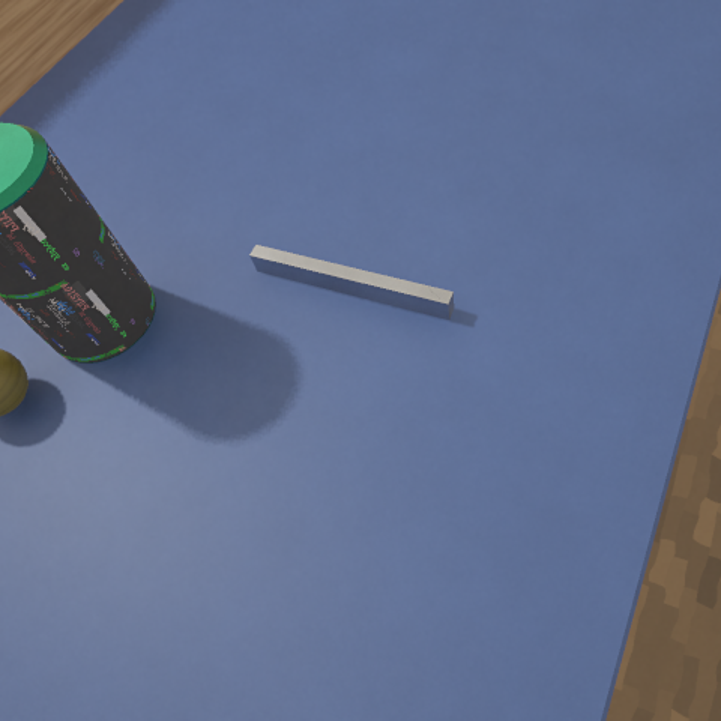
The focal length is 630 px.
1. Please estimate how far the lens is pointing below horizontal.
About 57°.
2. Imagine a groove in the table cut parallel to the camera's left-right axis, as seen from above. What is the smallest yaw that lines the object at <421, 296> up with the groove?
About 23°.
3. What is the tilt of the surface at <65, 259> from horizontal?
About 90°.
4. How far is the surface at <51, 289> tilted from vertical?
About 0°.
